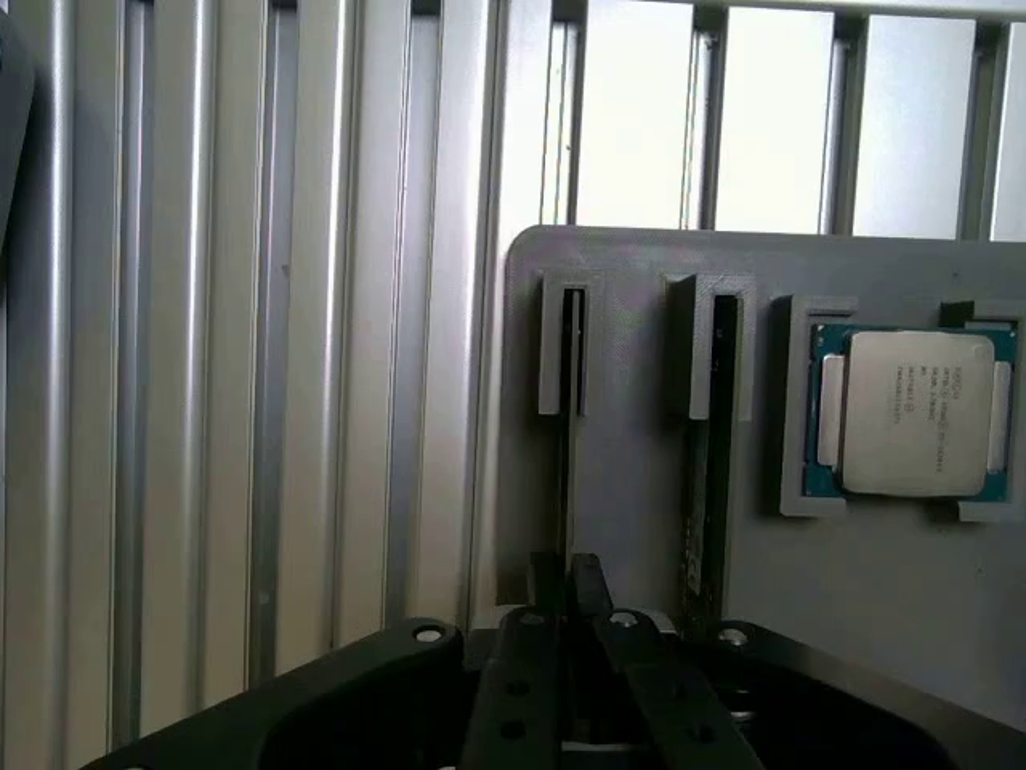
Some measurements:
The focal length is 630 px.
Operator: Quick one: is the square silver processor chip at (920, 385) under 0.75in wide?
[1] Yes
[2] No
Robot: 2
